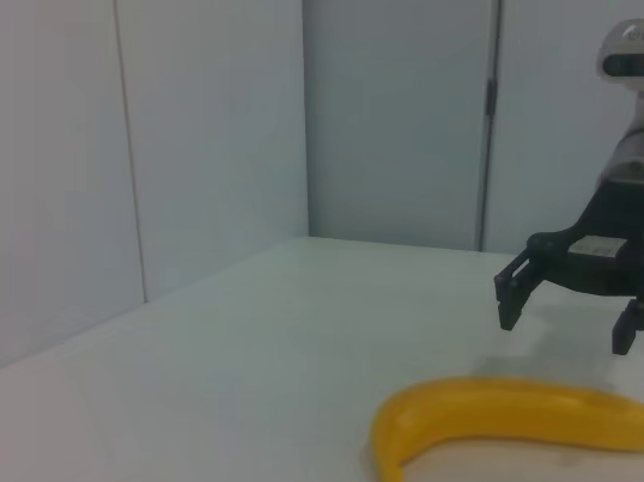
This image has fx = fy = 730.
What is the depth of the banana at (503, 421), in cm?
45.3
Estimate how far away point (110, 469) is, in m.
0.44
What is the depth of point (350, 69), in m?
0.98
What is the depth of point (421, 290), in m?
0.76
